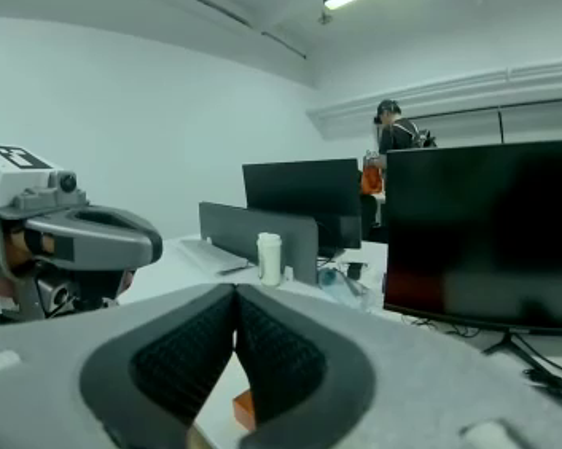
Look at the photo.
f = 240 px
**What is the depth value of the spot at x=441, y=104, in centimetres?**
Roughly 293 centimetres.

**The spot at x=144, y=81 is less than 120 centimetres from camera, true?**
nope

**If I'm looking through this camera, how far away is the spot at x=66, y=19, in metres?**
It's 1.04 metres away.

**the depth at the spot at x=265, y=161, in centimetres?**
299 centimetres or so.

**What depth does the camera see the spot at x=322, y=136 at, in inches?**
Roughly 157 inches.

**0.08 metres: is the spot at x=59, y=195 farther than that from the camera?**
yep

